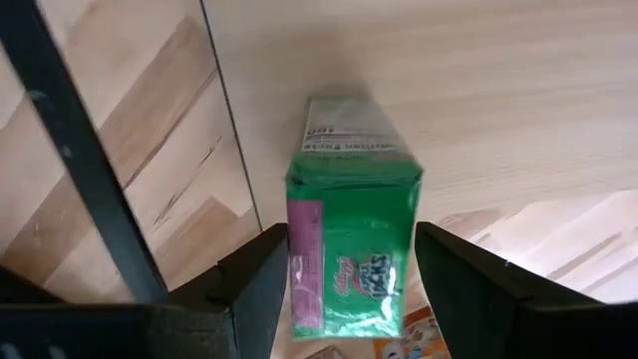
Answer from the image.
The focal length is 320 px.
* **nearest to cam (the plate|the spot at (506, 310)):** Plate not found
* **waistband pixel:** Not visible
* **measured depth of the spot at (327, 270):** 4.2 in
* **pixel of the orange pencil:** Not in frame
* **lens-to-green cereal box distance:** 4.1 in
